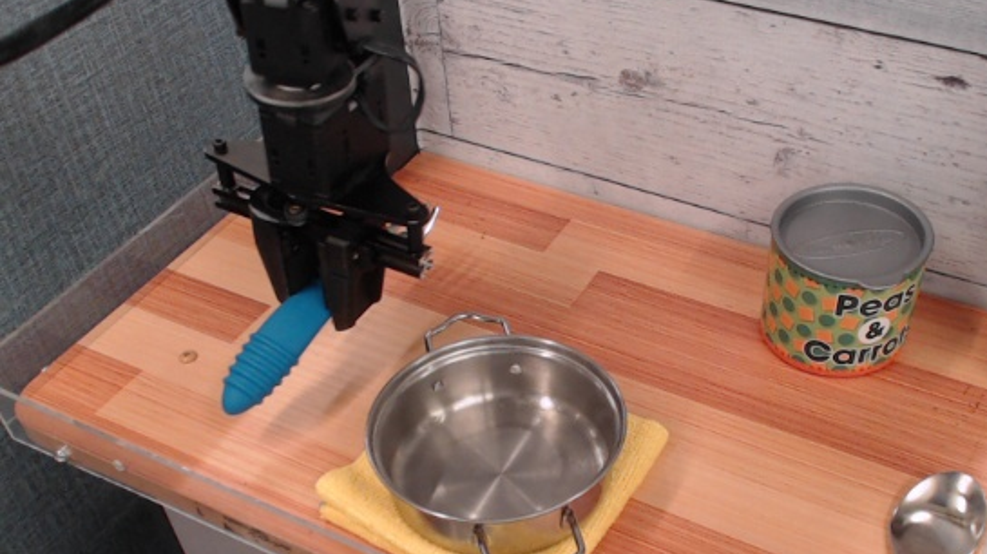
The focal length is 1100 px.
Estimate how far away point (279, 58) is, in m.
0.390
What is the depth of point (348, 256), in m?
0.436
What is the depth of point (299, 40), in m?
0.384
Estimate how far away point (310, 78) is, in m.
0.393
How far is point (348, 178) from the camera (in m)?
0.435
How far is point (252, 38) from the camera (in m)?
0.386
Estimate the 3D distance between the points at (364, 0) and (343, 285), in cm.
11.3
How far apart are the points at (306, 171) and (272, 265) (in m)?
0.057
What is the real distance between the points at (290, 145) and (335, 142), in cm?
1.7
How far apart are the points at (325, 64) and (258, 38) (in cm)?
2.4
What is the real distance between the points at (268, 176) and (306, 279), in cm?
5.9
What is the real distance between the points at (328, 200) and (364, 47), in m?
0.060
